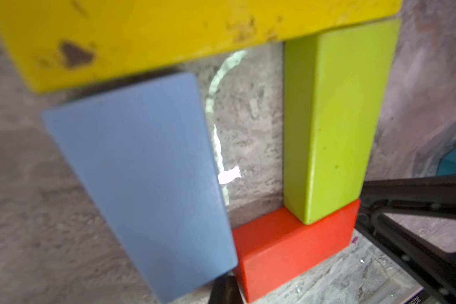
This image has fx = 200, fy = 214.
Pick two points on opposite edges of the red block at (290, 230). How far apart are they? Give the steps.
Real size ~ 3.3 cm
Edge pixels: (278, 209), (313, 267)
Size in the image = sqrt((313 - 278)**2 + (267 - 209)**2) = 68 px
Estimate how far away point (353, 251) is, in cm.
14.3
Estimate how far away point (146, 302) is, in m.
0.081
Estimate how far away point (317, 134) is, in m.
0.060
